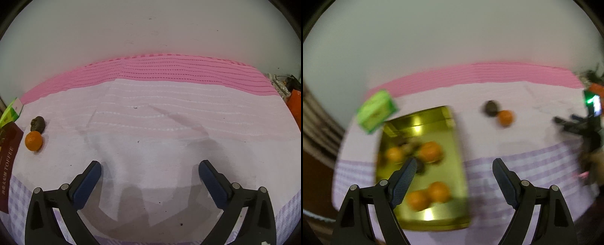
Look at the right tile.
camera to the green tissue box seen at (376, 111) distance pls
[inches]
11.7 inches.
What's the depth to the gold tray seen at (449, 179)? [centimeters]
21.2 centimeters.
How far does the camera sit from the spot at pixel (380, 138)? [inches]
9.4 inches.
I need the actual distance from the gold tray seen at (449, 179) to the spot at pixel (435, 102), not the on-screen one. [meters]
0.226 meters.
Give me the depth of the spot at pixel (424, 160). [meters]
0.224 meters.
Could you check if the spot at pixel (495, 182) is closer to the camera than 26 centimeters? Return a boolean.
True
